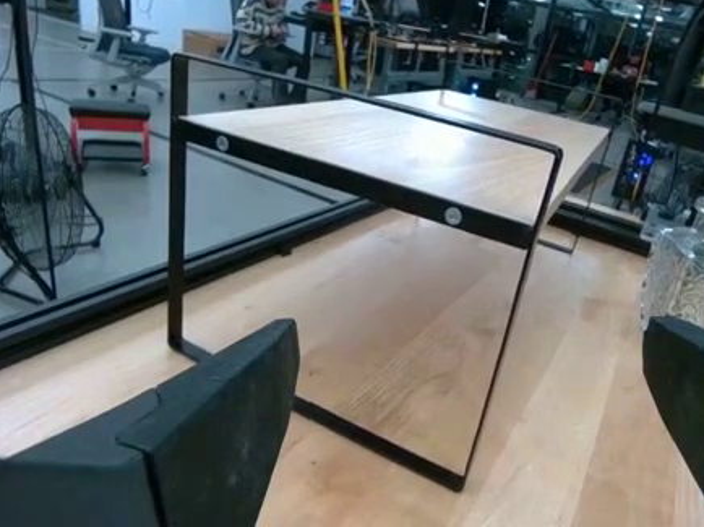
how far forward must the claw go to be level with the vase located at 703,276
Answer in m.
0.272 meters
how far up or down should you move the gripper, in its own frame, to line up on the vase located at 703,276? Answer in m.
0.108 meters down
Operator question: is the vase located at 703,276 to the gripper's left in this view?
no
